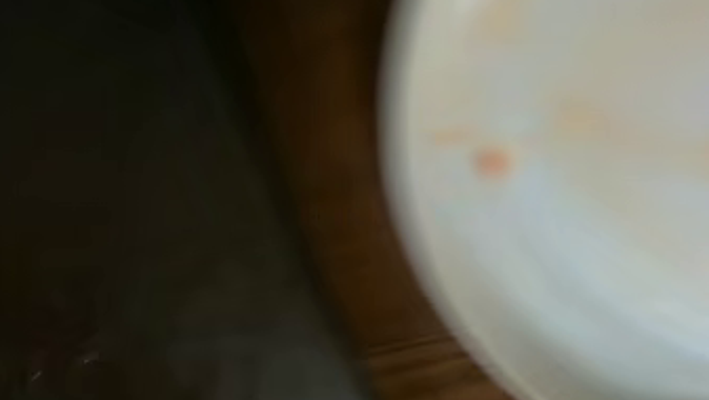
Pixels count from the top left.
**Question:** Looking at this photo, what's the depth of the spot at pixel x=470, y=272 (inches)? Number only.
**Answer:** 7.6

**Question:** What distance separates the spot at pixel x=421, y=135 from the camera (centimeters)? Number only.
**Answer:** 19.7

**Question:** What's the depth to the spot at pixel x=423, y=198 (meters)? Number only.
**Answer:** 0.198

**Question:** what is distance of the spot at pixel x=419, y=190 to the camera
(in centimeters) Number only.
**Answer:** 19.8

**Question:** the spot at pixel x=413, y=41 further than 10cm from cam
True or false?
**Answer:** true

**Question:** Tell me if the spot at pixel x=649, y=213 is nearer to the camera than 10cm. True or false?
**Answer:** false

